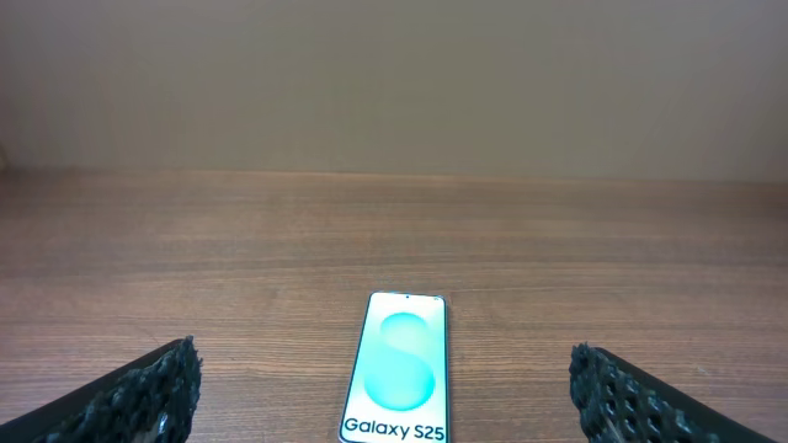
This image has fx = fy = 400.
the phone fingertip range:
8.0 inches
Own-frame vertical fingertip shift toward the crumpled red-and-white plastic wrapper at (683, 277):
not in this picture
